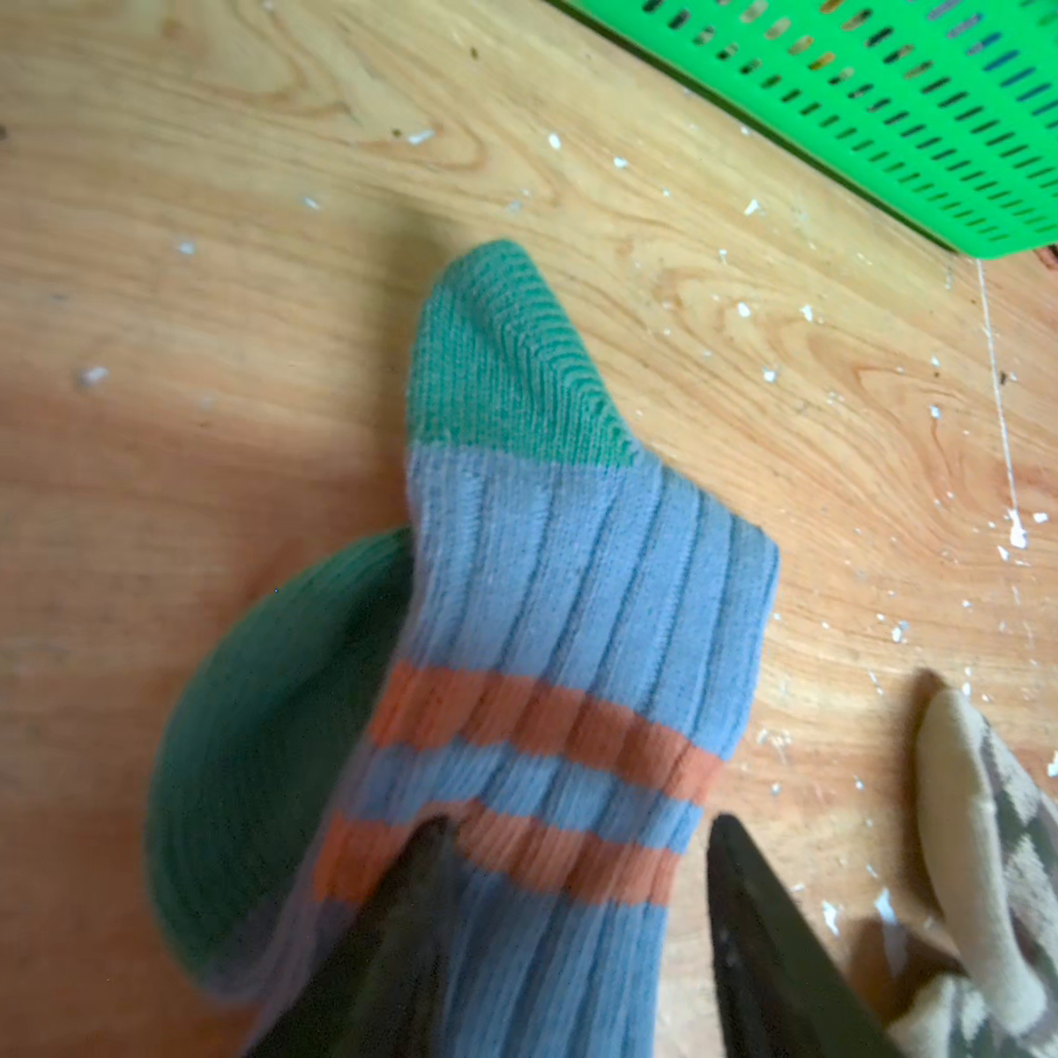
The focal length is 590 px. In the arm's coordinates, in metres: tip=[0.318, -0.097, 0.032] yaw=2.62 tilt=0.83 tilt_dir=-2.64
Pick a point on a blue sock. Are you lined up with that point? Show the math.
Blue sock: pixel (563, 641)
Spot straight below the gripper: (566, 848)
Offset right in the picture ≈ -0.004 m
Offset up in the picture ≈ 0.030 m
Picture right, in the arm's axes = (cos(yaw), sin(yaw)) = (cos(2.62), sin(2.62)) = (-0.867, 0.498)
Picture up, in the arm's axes = (-sin(yaw), cos(yaw)) = (-0.498, -0.867)
Move = offset right · picture right + offset up · picture up = -0.004 · (-0.867, 0.498) + 0.030 · (-0.498, -0.867) = (-0.011, -0.028) m
Target = tip + move = (0.318, -0.097) + (-0.011, -0.028) = (0.307, -0.125) m
Distance to move = √((-0.011)² + (-0.028)²) = 0.030 m
Lined up (within 0.02 m)? 0.030 ≥ 0.02, so no
